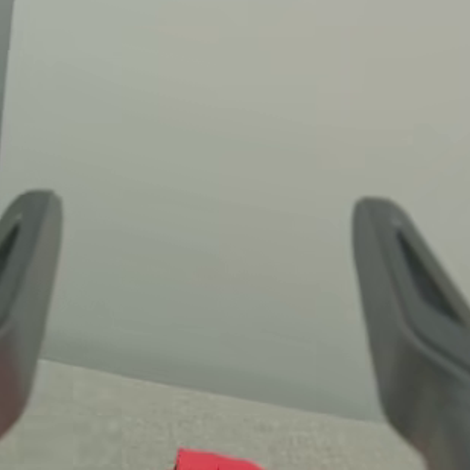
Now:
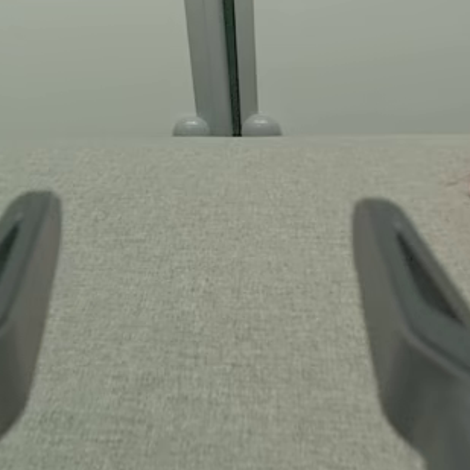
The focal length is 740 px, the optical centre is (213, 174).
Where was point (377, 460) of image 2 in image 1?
out of view
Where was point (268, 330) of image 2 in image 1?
out of view
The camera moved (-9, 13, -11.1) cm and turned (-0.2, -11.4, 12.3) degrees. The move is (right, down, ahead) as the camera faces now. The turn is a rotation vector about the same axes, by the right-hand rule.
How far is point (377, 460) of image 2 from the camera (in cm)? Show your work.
Match in image 1: out of view, so can't triangulate
Estimated depth ≈ 22.9 cm
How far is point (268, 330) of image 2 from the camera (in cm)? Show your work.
Match in image 1: out of view, so can't triangulate
Estimated depth ≈ 28.3 cm
